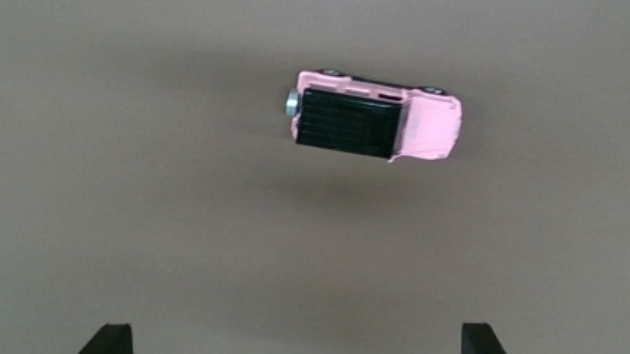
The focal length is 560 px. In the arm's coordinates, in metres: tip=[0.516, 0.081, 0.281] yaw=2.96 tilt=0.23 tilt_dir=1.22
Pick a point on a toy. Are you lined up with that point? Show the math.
Toy: pixel (347, 114)
Going straight down, the gripper lands at: (331, 104)
Gap right in the picture ≈ 0.010 m
Gap up in the picture ≈ -0.007 m
Picture right, in the arm's axes = (cos(yaw), sin(yaw)) = (cos(2.96), sin(2.96)) = (-0.984, 0.181)
Picture up, in the arm's axes = (-sin(yaw), cos(yaw)) = (-0.181, -0.984)
Move = gap right × picture right + gap up × picture up = 0.010 × (-0.984, 0.181) + (-0.007) × (-0.181, -0.984) = (-0.009, 0.009) m
Target = tip + move = (0.516, 0.081) + (-0.009, 0.009) = (0.507, 0.090) m
Length of the move = √((-0.009)² + 0.009²) = 0.013 m
Lined up (within 0.02 m)? 0.013 < 0.02, so yes
